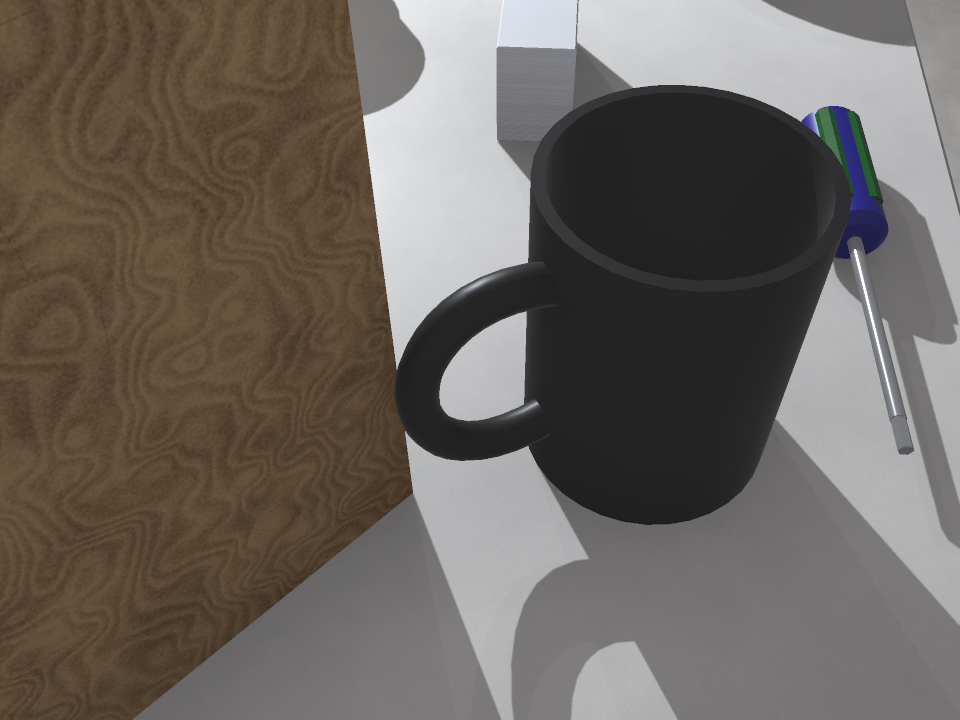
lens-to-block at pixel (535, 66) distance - 12.8 in.
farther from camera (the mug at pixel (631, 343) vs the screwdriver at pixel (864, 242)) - The screwdriver.
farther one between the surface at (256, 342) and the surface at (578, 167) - The surface at (578, 167).
